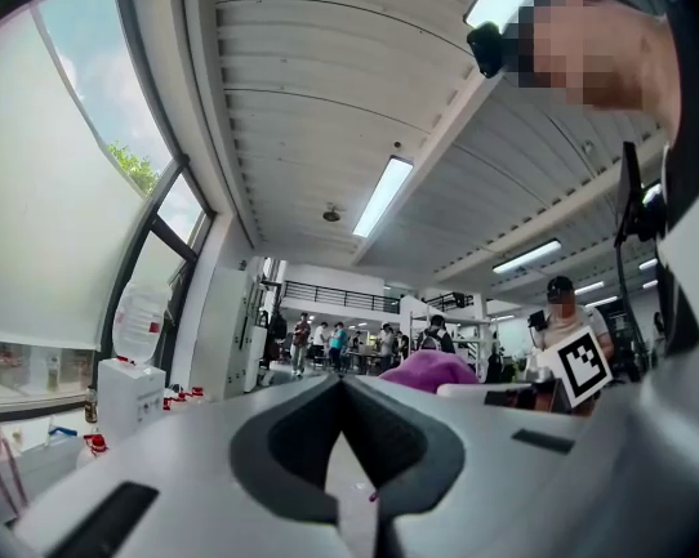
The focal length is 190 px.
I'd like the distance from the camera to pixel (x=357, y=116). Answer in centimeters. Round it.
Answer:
Its depth is about 134 centimeters.
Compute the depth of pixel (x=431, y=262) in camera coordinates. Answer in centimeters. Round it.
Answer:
I'd say 366 centimeters.
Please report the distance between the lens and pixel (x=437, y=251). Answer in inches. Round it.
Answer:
I'd say 129 inches.
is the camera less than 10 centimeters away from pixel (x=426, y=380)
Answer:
Nope
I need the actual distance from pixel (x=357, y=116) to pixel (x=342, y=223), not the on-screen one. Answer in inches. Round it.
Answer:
It comes to 62 inches.
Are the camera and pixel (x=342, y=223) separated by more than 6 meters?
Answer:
Nope
